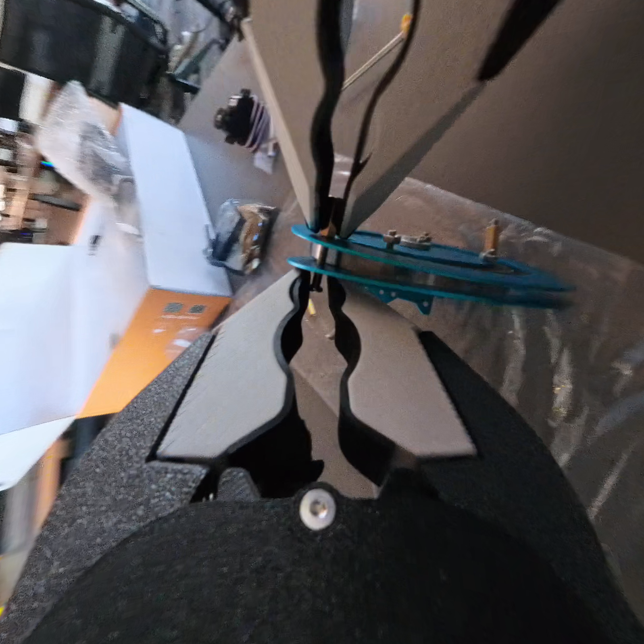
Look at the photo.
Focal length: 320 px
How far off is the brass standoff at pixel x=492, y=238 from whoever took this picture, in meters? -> 0.167
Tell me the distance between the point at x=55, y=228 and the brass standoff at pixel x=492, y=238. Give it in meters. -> 6.113
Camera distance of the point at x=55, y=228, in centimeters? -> 464.1
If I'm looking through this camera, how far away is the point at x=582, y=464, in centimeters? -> 15.6
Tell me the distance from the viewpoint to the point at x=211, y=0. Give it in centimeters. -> 187.2
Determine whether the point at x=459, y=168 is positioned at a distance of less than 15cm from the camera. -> No
